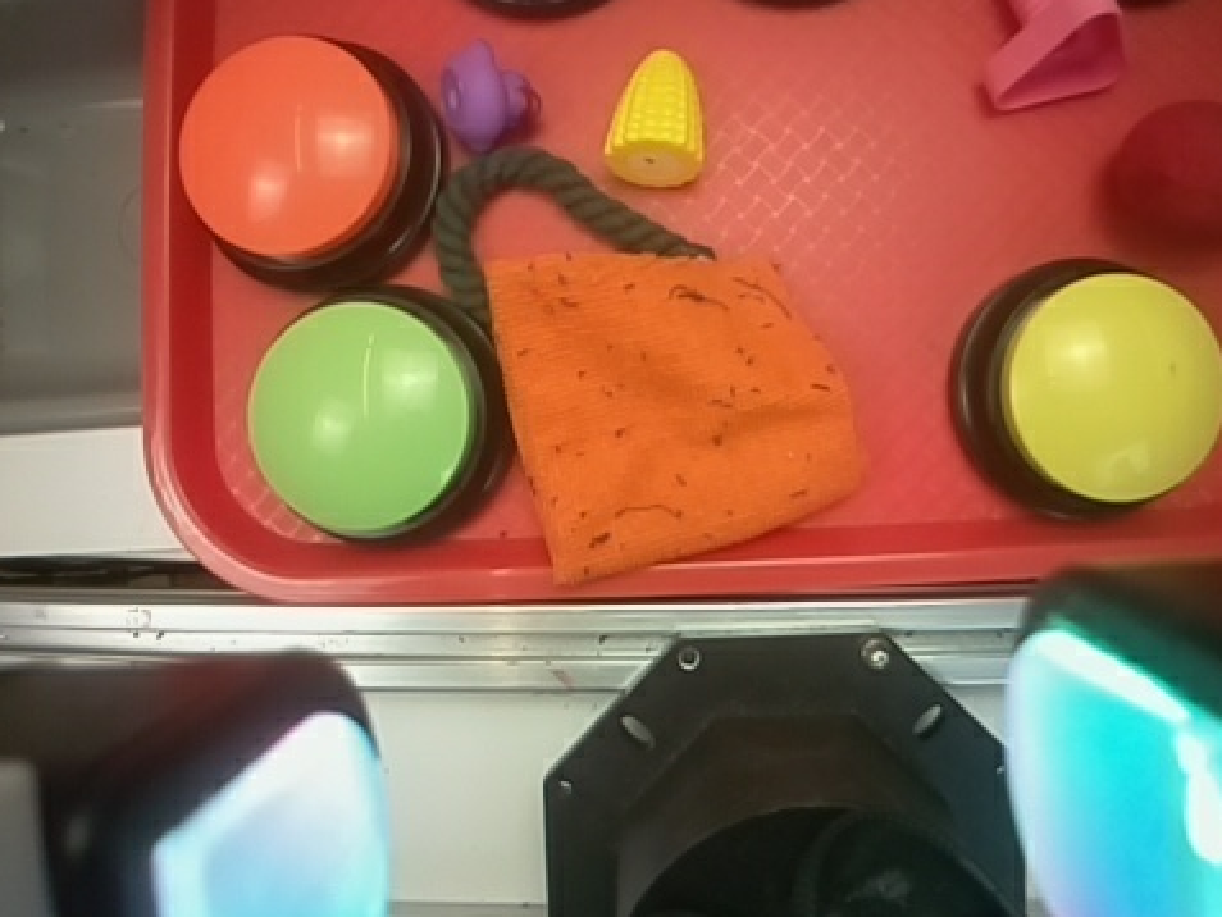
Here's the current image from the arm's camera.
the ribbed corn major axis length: 42 mm.
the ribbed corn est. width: 28 mm.
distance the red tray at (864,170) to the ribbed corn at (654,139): 78 mm.
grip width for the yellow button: 70 mm.
